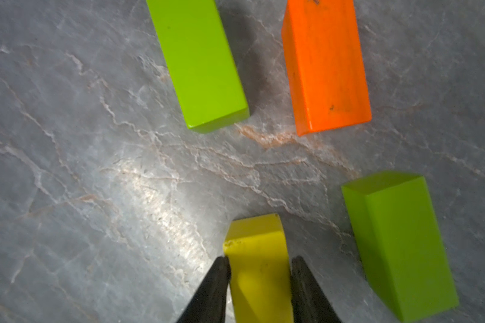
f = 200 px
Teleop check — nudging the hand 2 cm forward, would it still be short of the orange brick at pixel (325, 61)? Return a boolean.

true

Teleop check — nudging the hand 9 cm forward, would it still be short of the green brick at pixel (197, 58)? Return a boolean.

false

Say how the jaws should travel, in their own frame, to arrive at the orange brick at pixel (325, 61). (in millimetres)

The gripper should go 31 mm to the right, 82 mm up and 39 mm forward.

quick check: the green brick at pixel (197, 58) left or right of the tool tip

left

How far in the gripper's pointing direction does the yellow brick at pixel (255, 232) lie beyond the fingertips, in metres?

Still 0.007 m.

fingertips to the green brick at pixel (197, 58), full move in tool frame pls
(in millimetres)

Using the gripper's own axes, the move from the fingertips to the green brick at pixel (197, 58) is 27 mm to the left, 84 mm up and 38 mm forward.

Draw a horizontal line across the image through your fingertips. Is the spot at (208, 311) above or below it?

The spot at (208, 311) appears below the fingertips in the image.

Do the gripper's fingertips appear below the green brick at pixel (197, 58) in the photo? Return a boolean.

True.

